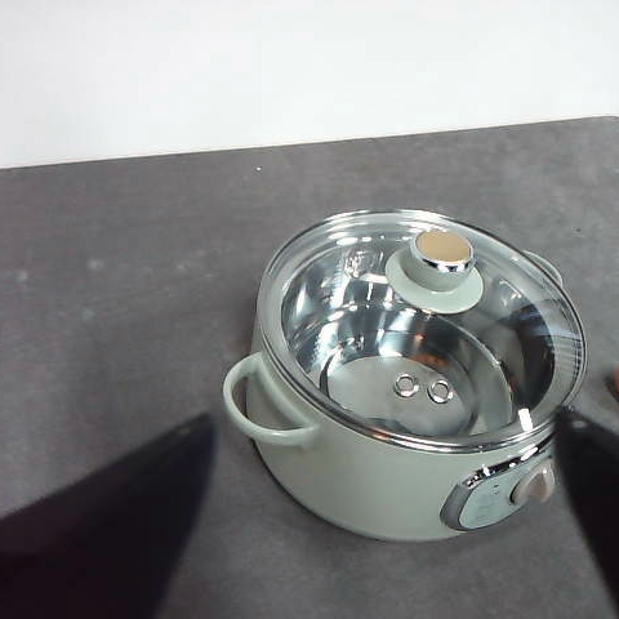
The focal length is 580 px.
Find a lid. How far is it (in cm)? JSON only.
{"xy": [414, 325], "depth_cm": 53.7}
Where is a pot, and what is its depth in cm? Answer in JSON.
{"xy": [410, 370], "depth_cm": 54.2}
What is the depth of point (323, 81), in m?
0.802
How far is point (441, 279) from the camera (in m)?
0.381
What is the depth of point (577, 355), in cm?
43.0
